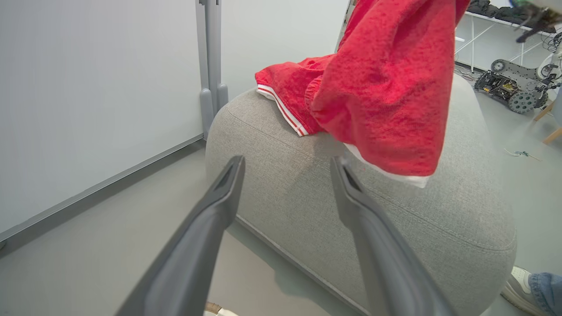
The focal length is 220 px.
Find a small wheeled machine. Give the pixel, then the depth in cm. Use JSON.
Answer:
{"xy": [505, 86], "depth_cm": 194.4}

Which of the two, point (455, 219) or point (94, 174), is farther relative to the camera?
point (94, 174)

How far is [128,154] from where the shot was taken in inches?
21.80

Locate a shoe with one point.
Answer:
[513,280]

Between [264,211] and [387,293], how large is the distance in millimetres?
358

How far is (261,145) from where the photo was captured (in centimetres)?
36.4

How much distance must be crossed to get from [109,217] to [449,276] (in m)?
0.71

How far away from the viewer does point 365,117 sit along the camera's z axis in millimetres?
173

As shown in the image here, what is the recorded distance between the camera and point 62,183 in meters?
0.45

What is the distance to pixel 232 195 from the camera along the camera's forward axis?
3.27 inches

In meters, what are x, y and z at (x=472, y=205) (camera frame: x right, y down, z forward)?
(0.257, 0.078, 0.281)

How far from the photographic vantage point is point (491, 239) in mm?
260

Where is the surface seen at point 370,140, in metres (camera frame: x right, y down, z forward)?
(0.073, -0.007, 0.178)

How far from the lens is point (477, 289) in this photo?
25.8 centimetres

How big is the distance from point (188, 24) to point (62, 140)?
38.8 centimetres

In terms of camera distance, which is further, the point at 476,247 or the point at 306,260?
the point at 306,260

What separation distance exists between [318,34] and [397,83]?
1.11m

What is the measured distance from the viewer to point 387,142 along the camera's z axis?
0.17 m

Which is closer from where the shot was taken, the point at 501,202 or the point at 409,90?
the point at 409,90
